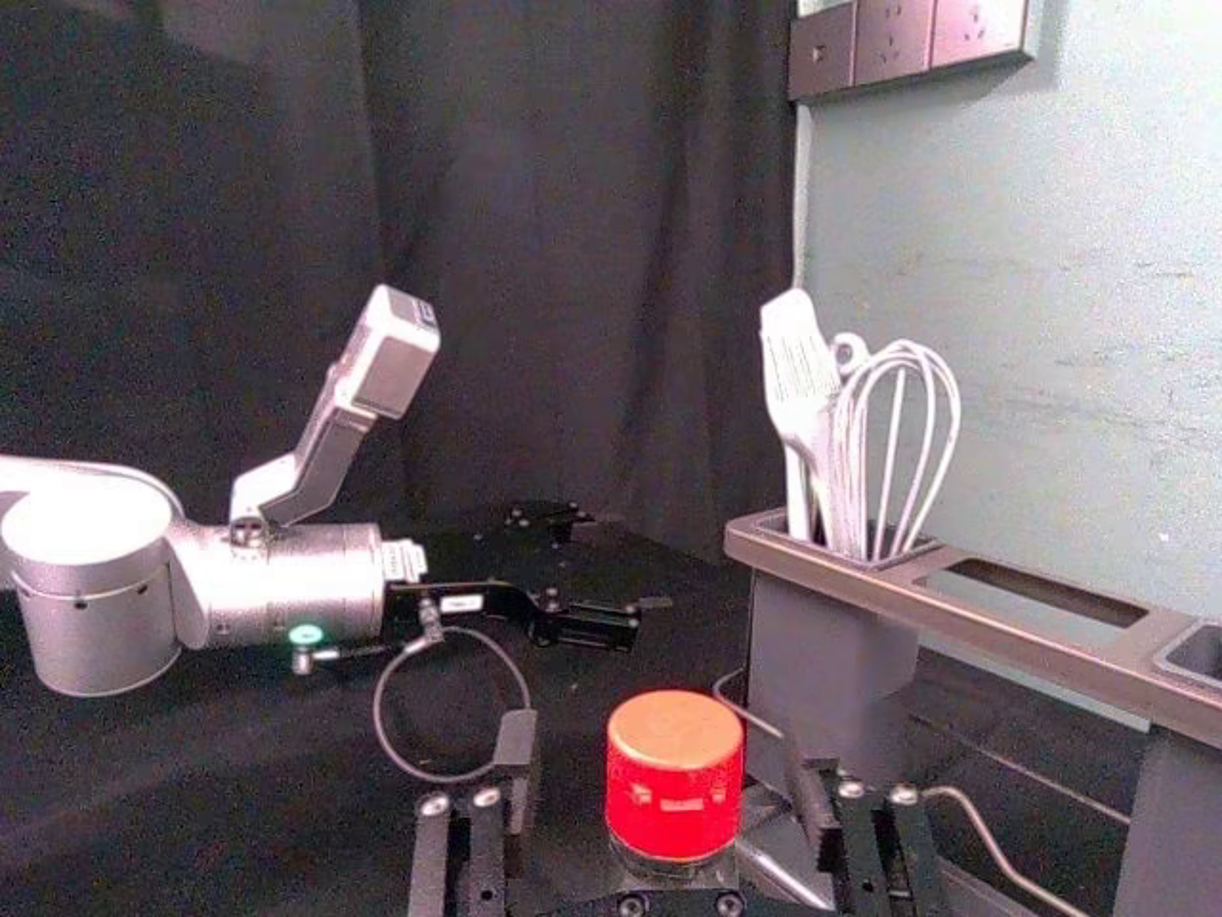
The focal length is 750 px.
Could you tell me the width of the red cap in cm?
around 2.7 cm
